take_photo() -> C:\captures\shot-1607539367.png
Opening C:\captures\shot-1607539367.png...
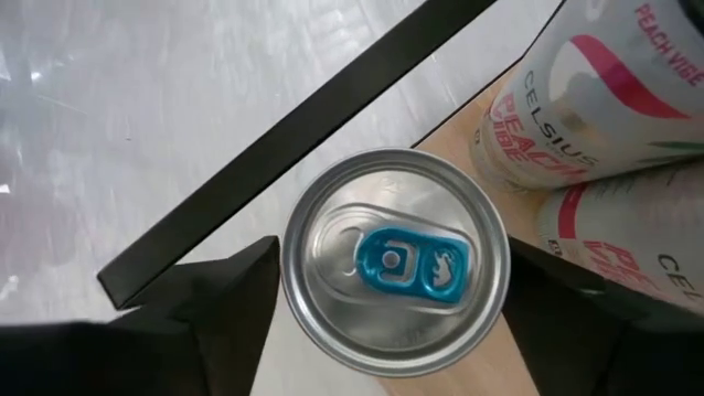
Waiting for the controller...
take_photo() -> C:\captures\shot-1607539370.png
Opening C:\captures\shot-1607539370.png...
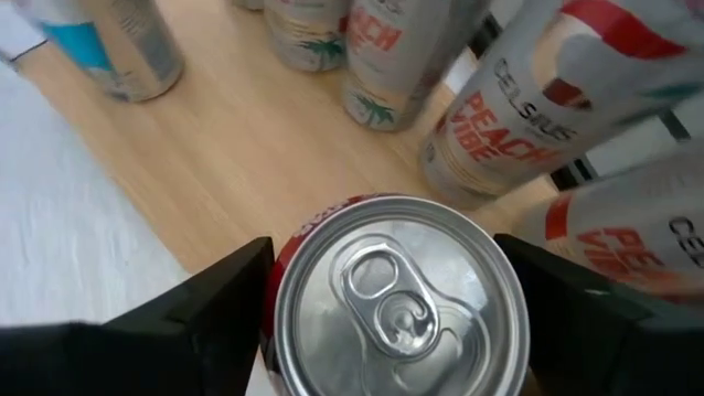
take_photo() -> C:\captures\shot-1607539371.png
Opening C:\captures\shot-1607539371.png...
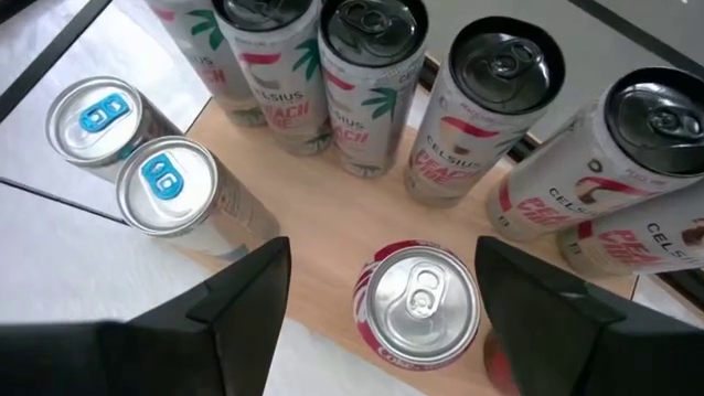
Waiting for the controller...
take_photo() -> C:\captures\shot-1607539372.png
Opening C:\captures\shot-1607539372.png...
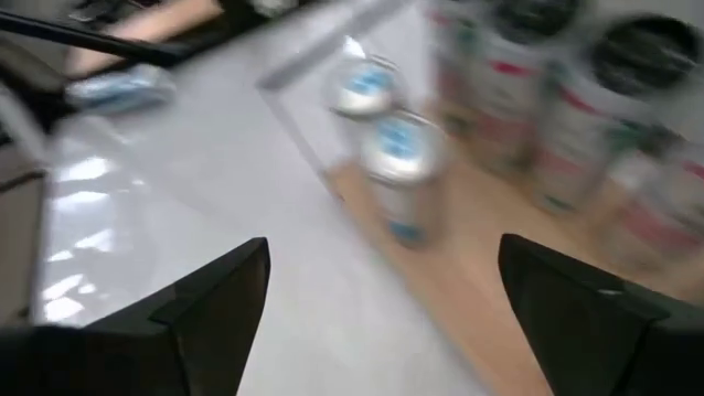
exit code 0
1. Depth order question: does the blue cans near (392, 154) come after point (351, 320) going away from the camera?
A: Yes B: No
B
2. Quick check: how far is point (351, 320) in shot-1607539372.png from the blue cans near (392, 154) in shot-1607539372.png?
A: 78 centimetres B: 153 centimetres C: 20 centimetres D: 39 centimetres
C
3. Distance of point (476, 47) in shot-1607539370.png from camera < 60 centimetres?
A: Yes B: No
A
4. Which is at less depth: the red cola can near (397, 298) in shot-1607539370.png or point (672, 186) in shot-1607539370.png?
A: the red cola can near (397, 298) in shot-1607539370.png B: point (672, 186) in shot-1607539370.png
A
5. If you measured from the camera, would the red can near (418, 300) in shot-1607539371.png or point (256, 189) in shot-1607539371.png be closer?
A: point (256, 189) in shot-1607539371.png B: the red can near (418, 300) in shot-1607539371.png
B
